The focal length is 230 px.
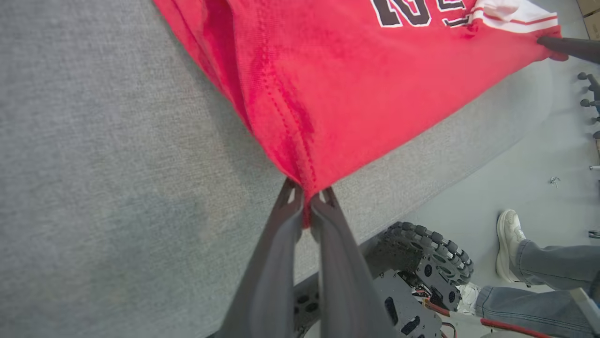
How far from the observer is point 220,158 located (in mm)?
127

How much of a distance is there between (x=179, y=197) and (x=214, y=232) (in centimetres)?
2.7

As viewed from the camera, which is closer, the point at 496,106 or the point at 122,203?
the point at 122,203

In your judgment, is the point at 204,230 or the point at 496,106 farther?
the point at 496,106

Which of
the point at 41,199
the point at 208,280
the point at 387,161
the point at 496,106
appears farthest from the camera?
the point at 496,106

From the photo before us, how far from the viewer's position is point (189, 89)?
0.12 m

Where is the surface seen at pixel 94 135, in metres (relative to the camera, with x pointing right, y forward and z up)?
(-0.092, 0.101, 0.012)

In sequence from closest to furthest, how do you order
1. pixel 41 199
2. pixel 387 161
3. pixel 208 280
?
pixel 41 199, pixel 208 280, pixel 387 161

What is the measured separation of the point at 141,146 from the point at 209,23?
7.0 centimetres

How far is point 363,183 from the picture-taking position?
0.575 feet

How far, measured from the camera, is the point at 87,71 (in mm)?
100

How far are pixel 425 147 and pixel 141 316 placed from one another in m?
0.24

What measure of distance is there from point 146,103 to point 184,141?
25 mm

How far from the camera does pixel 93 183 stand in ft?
0.33

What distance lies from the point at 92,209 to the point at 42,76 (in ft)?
0.20

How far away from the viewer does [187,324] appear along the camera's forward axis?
12.4cm

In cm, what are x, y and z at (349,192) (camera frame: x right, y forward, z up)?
(3.8, 17.0, -2.2)

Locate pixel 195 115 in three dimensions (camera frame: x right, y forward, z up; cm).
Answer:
(-5.5, 12.1, 2.5)

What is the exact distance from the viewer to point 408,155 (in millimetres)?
202

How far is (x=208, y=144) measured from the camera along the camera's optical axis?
0.12m

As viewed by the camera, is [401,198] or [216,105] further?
[401,198]

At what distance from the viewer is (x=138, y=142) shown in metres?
0.11

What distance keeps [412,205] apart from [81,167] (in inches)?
8.98
